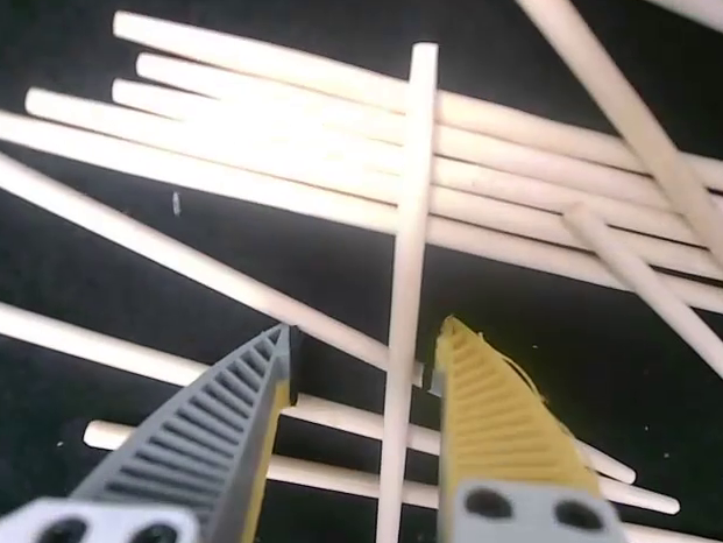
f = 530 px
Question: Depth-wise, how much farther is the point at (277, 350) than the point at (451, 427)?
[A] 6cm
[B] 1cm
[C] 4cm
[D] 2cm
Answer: [D]

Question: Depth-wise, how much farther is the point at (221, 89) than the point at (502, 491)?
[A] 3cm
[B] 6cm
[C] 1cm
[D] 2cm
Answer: [A]

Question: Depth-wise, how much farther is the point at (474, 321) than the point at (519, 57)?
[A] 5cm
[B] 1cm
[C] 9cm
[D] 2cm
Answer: [D]

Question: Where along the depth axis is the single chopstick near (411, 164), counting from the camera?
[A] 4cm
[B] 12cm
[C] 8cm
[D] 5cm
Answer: [B]

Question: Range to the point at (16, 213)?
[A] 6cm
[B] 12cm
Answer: [B]

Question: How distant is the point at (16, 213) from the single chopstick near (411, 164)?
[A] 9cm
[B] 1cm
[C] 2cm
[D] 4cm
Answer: [A]

